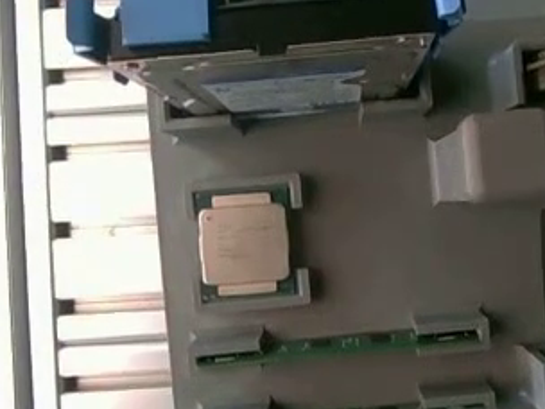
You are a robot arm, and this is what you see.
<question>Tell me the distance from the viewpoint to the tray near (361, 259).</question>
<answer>Approximately 0.358 meters.</answer>
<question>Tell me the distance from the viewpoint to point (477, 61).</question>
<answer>Approximately 0.353 meters.</answer>
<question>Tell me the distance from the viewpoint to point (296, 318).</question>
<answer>Approximately 0.361 meters.</answer>
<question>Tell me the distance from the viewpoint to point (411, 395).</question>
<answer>Approximately 0.356 meters.</answer>
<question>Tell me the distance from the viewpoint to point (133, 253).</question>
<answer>Approximately 0.378 meters.</answer>
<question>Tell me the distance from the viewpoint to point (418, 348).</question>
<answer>Approximately 0.339 meters.</answer>
